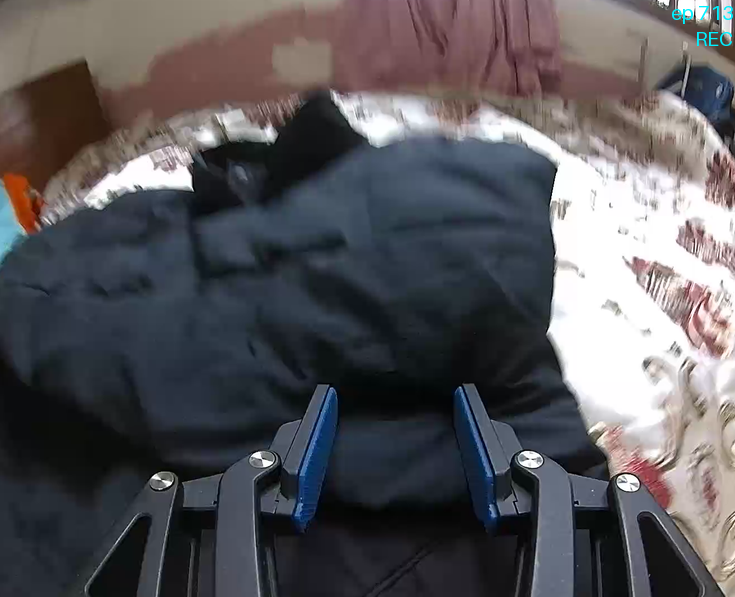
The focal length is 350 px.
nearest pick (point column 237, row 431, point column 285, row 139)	Point column 237, row 431
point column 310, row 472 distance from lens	7.8 cm
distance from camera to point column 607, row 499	5.6 cm
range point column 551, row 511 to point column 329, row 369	10.2 cm
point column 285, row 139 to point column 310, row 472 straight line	30.3 cm
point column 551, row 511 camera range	5.3 cm
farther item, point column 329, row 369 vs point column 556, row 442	Point column 329, row 369
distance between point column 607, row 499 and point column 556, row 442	5.3 cm
